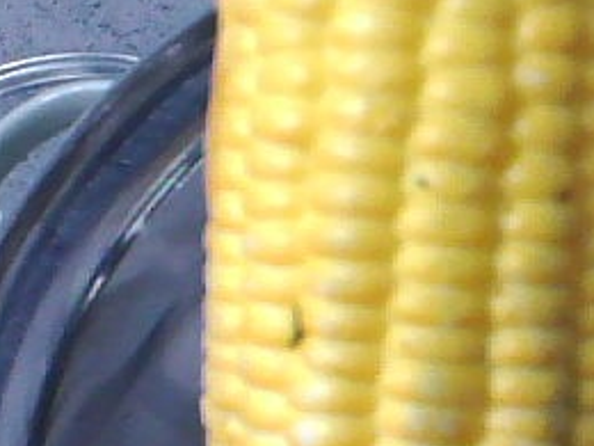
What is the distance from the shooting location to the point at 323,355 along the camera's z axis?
3.60 inches

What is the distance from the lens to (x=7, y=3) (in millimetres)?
512

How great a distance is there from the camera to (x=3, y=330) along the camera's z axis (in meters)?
0.23

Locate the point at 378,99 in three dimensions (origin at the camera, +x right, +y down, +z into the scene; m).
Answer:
(0.007, -0.010, 0.090)

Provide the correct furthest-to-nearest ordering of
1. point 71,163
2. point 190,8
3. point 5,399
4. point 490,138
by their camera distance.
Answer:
point 190,8 > point 71,163 > point 5,399 > point 490,138

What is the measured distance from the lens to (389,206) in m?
0.09

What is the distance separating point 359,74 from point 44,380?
6.04 inches

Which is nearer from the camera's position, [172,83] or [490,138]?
[490,138]

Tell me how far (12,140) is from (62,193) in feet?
0.39

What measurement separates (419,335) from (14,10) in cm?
44.9

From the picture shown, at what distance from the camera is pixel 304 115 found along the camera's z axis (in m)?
0.09

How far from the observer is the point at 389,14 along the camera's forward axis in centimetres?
9.0

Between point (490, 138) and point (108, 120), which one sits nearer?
point (490, 138)

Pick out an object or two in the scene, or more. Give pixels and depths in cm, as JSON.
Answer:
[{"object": "yellow corn", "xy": [428, 227], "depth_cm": 8.9}]

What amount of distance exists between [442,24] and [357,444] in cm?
3.5

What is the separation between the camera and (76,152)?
0.801 feet

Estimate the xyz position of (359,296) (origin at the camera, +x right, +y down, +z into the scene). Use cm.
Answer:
(0.5, 0.6, 9.1)

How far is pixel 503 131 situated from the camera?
89mm
